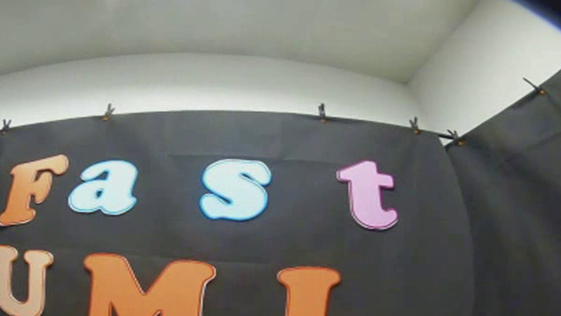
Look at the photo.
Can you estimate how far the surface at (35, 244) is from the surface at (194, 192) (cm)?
About 54.4 cm.
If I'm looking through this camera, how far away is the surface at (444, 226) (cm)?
Somewhere near 92.2 cm.
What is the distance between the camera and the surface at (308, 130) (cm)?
I'd estimate 108.9 cm.
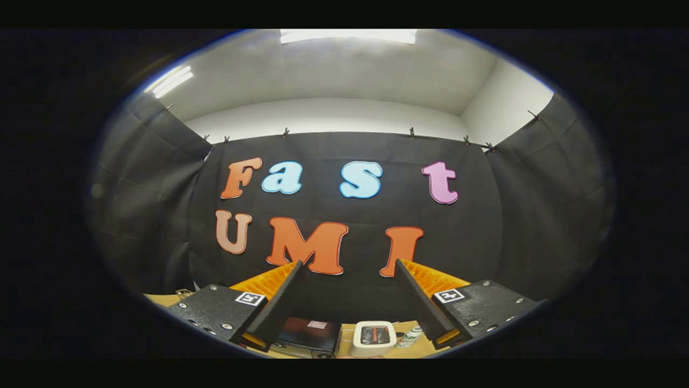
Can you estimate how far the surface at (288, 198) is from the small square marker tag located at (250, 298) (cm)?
About 79.7 cm.
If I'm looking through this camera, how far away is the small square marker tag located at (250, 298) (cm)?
Somewhere near 7.5 cm.
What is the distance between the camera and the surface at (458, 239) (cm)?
I'd estimate 70.9 cm.
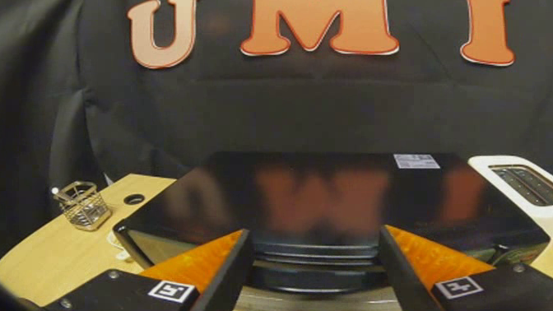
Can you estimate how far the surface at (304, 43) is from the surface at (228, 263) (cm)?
About 56.3 cm.
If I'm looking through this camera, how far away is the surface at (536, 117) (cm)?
Somewhere near 45.1 cm.
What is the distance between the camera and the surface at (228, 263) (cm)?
I'd estimate 12.3 cm.
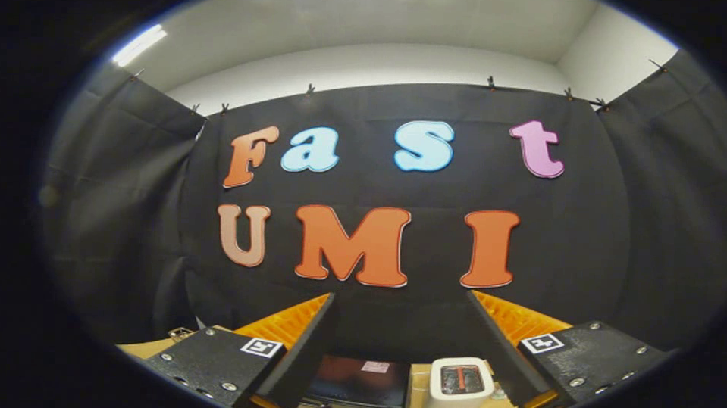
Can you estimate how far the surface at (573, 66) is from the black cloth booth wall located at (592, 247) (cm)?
About 279.5 cm.
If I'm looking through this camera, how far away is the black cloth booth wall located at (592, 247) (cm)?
Somewhere near 55.5 cm.
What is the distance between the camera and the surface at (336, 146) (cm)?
I'd estimate 86.5 cm.
